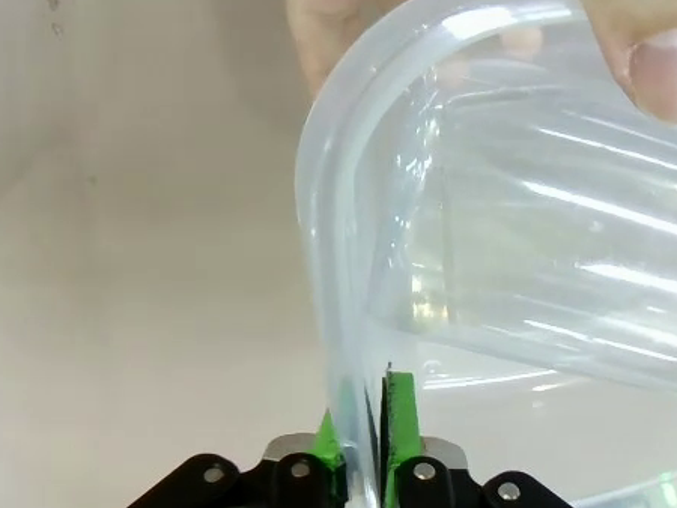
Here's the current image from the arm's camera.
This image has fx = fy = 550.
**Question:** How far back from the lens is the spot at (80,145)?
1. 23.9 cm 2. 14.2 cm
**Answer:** 1

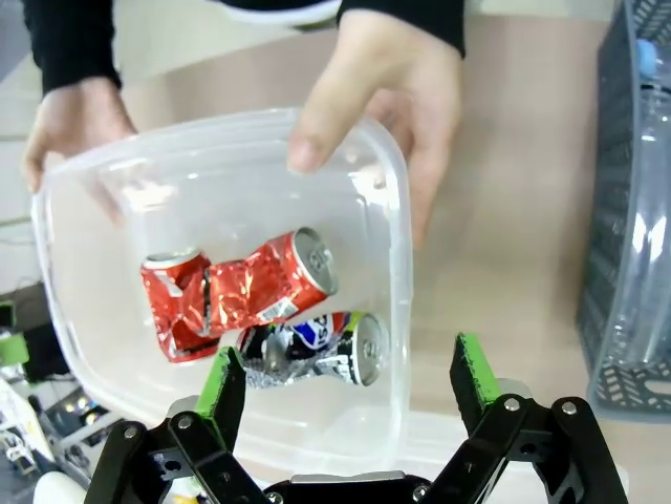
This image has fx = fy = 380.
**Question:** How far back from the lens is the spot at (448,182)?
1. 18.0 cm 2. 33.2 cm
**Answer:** 2

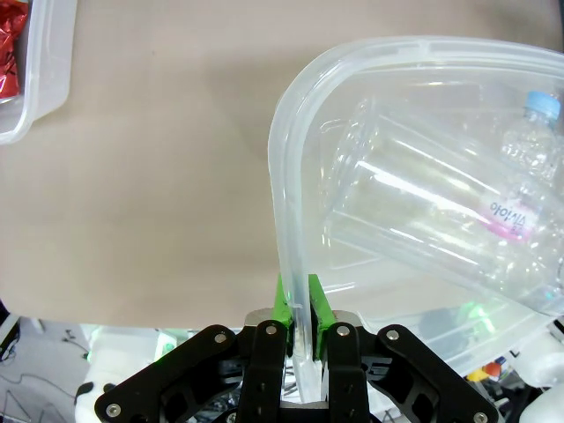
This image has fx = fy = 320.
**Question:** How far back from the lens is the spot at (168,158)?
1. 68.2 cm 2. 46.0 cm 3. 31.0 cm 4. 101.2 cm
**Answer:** 3

